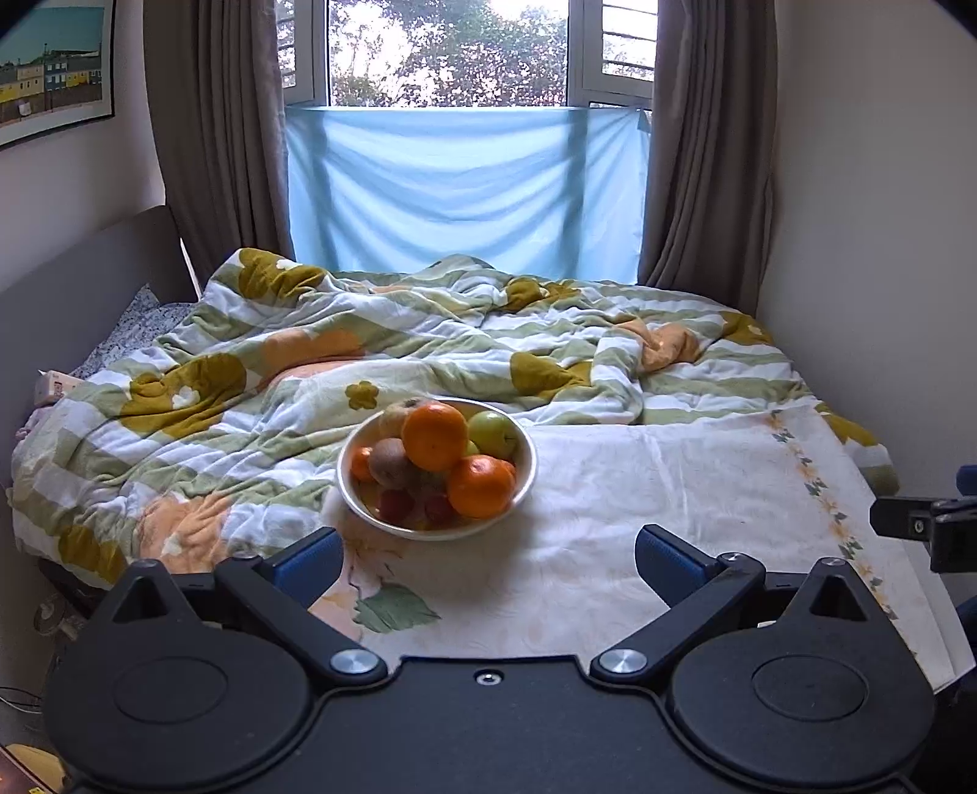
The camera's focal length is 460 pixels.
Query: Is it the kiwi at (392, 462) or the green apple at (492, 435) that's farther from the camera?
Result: the green apple
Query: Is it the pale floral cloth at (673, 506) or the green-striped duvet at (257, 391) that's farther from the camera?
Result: the green-striped duvet
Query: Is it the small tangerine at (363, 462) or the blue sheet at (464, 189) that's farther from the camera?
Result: the blue sheet
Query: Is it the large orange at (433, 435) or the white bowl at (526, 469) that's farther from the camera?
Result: the white bowl
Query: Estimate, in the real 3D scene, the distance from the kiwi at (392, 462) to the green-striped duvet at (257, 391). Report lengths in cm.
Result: about 68.5 centimetres
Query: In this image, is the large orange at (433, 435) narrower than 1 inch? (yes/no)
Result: no
